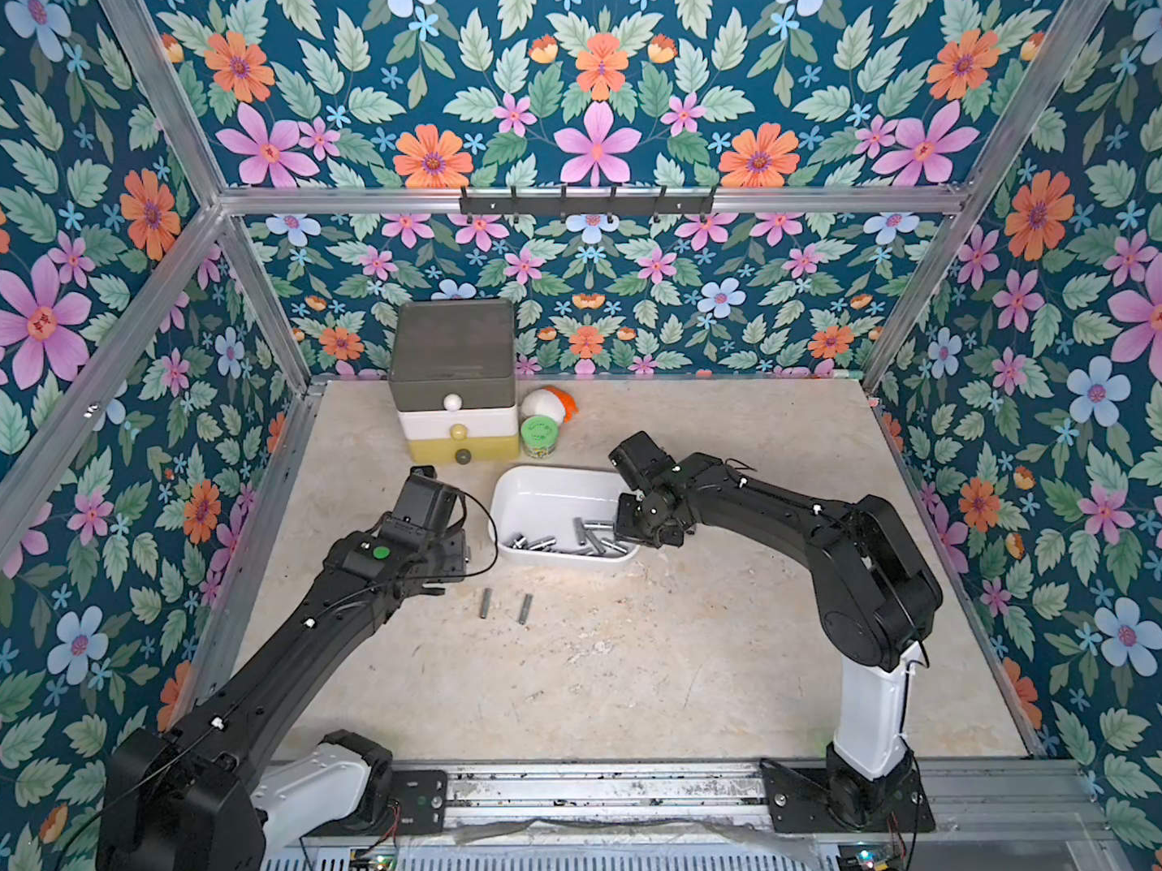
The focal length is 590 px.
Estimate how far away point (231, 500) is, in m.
1.04
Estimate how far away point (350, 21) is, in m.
0.77
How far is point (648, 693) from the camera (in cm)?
84.2
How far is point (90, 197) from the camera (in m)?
0.72
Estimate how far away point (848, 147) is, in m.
0.90
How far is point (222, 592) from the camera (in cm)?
99.0
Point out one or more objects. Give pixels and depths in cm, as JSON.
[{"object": "white orange ball toy", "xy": [550, 402], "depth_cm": 112.1}, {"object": "grey white yellow drawer box", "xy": [453, 376], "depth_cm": 94.2}]
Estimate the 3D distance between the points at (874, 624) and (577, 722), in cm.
45.9
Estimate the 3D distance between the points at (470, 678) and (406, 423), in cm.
42.0
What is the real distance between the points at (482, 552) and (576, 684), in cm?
25.7
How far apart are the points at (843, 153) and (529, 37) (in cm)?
49.9
